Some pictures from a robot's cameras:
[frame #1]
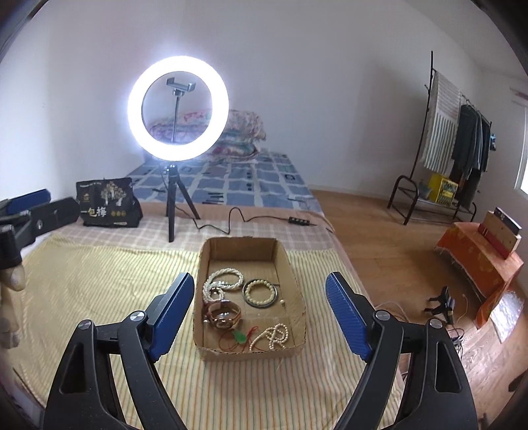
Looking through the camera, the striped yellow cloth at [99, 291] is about 32 cm away.
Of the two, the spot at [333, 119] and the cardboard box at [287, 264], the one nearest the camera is the cardboard box at [287, 264].
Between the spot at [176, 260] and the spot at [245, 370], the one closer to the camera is the spot at [245, 370].
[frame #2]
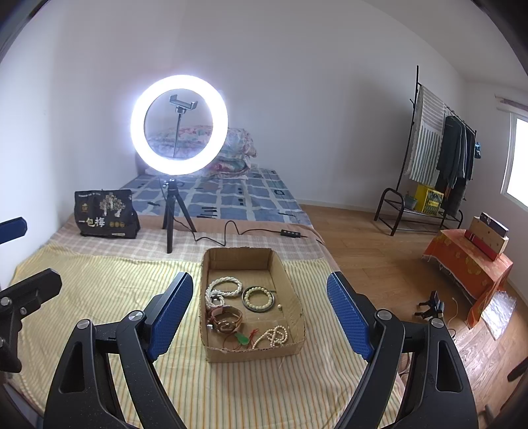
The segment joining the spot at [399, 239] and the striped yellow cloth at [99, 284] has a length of 202 cm.
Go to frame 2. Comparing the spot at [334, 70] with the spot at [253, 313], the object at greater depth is the spot at [334, 70].
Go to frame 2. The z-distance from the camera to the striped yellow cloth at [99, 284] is 35 cm.
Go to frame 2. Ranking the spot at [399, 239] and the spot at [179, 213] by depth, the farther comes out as the spot at [399, 239].
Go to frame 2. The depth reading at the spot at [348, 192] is 192 cm.
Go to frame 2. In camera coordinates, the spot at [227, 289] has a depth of 42 cm.
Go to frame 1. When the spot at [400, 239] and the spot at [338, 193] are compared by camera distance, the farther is the spot at [338, 193].
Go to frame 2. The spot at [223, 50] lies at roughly 124 cm from the camera.
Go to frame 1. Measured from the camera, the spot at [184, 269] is 43 cm away.
